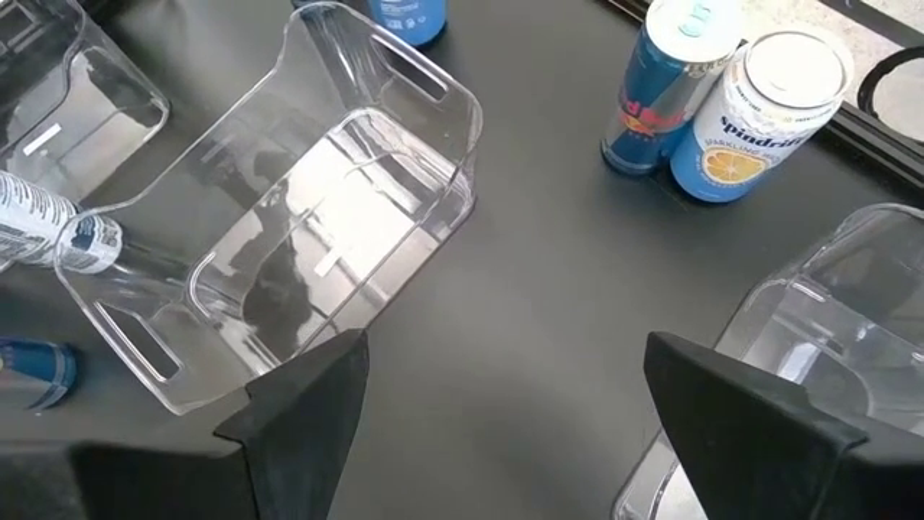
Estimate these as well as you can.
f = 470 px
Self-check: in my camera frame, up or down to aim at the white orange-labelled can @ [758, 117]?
Up

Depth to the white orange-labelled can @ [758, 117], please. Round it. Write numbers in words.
Twenty-six centimetres

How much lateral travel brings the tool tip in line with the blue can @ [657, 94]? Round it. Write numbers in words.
Right: eleven centimetres

